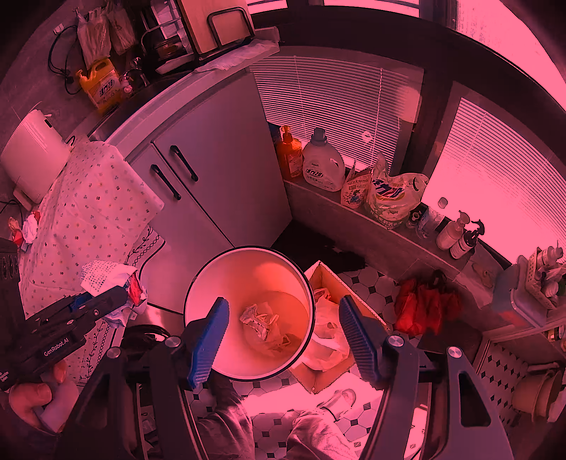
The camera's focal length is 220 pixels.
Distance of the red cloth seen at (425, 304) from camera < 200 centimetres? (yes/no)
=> yes
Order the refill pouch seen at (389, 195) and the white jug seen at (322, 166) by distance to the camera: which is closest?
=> the refill pouch
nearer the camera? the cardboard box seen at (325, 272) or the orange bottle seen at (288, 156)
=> the cardboard box
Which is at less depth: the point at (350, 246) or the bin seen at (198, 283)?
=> the bin seen at (198, 283)
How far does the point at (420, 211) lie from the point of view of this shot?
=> 62.4 centimetres
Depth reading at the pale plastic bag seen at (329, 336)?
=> 66.2 centimetres
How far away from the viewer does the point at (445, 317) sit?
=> 72.3 centimetres
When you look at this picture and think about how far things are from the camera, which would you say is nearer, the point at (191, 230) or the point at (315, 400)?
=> the point at (191, 230)
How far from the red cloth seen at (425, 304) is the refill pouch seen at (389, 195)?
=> 48.9 centimetres
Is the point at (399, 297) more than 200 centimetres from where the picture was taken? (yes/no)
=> no
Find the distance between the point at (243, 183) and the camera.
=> 67.7 centimetres
